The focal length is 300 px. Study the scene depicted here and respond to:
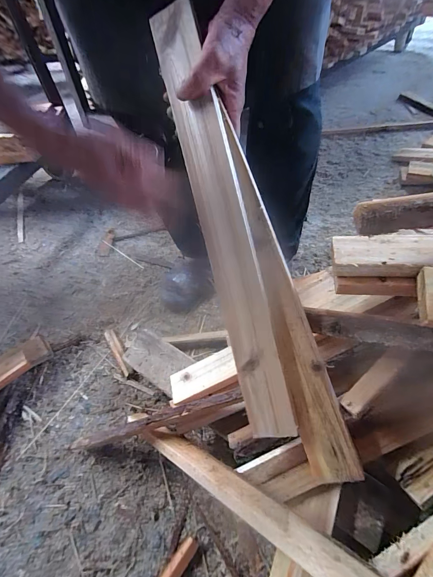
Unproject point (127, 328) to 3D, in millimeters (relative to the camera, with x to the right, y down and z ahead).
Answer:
(-194, 88, 649)

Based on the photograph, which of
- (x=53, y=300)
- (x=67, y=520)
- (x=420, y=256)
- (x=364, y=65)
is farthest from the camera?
(x=364, y=65)

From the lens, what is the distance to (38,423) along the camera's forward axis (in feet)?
1.718

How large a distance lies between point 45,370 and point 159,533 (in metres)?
0.375

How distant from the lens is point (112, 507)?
16.95 inches

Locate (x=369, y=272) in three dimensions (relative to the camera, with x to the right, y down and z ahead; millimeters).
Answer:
(158, -16, 310)

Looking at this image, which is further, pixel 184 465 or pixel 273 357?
pixel 184 465

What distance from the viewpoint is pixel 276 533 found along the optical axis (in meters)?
0.270

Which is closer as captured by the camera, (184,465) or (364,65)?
(184,465)

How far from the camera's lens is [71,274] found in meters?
0.785

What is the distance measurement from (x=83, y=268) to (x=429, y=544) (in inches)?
31.87

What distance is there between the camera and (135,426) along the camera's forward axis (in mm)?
425

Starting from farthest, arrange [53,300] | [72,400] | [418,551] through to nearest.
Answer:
[53,300] → [72,400] → [418,551]

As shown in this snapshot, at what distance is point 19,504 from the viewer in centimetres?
44.5

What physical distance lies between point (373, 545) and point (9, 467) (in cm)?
54.2

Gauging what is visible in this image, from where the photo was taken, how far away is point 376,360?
33.7 cm

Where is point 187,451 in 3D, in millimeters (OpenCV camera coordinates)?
(-38, 218, 390)

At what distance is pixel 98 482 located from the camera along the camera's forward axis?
0.455 metres

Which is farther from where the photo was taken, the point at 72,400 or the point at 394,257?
the point at 72,400

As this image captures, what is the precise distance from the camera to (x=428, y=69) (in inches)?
54.38

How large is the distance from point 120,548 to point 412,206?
0.545m

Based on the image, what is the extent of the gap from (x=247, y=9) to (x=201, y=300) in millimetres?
481

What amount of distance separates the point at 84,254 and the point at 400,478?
2.710ft
